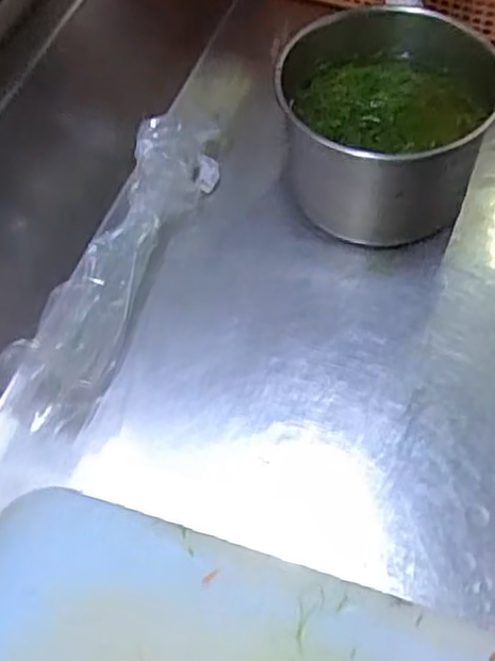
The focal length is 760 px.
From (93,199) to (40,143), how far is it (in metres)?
0.06

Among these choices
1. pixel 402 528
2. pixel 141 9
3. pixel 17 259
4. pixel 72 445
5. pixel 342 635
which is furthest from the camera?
pixel 141 9

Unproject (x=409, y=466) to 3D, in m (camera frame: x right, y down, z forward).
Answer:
(0.101, 0.085, 0.474)

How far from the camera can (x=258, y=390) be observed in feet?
1.68

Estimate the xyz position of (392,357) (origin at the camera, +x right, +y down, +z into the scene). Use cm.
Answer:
(9.9, 1.8, 51.7)

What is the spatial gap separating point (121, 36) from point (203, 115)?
0.22m

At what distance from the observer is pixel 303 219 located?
0.58m

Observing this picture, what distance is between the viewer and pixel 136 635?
40.1 centimetres

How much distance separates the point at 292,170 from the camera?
1.837 feet

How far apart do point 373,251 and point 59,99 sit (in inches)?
10.64

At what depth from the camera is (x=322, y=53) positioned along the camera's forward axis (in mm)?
562

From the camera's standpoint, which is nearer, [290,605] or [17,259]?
[290,605]

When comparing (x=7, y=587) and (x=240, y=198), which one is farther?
(x=240, y=198)

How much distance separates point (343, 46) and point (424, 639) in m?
0.41

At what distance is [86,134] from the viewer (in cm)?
59.9

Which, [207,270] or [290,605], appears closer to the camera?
[290,605]

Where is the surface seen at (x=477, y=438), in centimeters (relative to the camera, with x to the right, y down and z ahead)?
(14.7, 6.9, 48.1)

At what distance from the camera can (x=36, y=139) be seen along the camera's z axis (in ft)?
1.87

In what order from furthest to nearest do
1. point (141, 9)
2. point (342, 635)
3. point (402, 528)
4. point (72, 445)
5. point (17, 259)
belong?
1. point (141, 9)
2. point (17, 259)
3. point (72, 445)
4. point (402, 528)
5. point (342, 635)

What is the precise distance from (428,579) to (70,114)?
16.72 inches

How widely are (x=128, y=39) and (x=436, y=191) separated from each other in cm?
39.9

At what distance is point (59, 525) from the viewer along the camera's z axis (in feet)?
1.45

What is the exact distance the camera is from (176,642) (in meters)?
0.40
